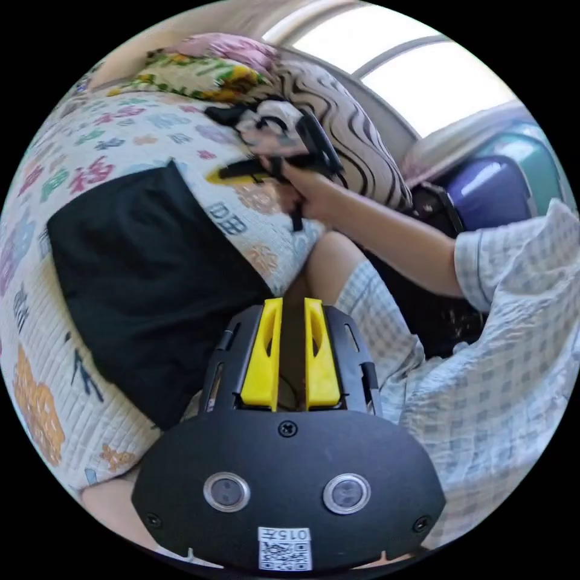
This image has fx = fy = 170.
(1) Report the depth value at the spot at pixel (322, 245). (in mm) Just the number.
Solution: 358
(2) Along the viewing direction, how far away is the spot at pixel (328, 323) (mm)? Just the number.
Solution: 95
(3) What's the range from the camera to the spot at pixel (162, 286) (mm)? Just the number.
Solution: 168
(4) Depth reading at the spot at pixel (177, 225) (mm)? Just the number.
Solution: 191
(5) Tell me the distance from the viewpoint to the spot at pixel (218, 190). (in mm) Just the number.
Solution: 274
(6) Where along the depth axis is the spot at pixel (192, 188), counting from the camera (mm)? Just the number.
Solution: 241
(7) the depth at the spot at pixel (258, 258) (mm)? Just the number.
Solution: 279
